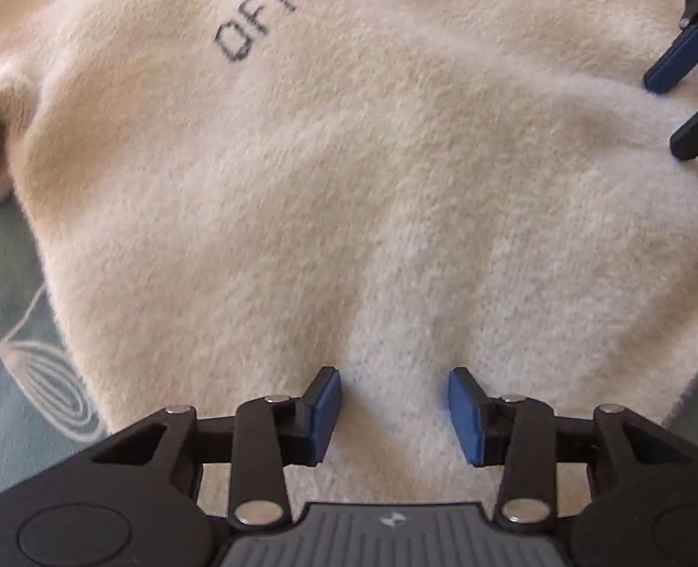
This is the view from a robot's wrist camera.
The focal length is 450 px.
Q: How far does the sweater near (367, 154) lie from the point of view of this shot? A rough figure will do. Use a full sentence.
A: The distance from the camera to the sweater near (367, 154) is 19cm.
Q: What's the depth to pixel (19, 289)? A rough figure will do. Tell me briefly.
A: The depth of pixel (19, 289) is 19cm.
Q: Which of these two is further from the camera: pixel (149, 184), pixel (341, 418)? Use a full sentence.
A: In this photo, of pixel (149, 184) and pixel (341, 418), the more distant one is pixel (149, 184).
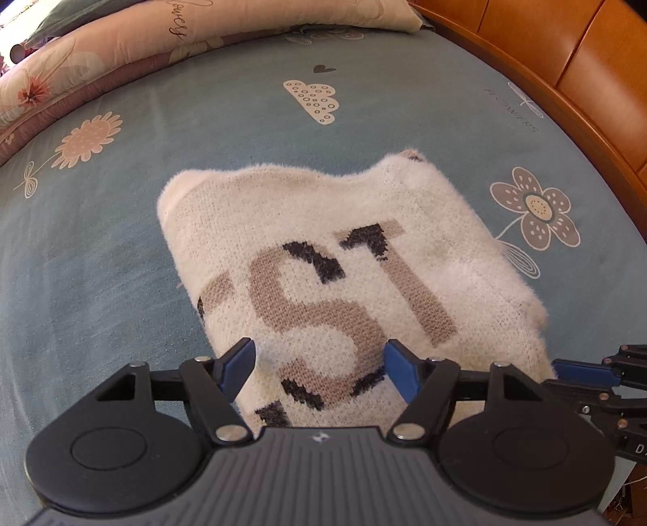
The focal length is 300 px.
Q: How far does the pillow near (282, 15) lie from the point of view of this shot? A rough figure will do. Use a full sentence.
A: The distance from the camera to the pillow near (282, 15) is 44cm.
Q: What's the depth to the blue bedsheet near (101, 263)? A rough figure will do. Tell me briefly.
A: The depth of the blue bedsheet near (101, 263) is 26cm.
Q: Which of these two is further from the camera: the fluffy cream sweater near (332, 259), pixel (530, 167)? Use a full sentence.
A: In this photo, of the fluffy cream sweater near (332, 259) and pixel (530, 167), the more distant one is pixel (530, 167).
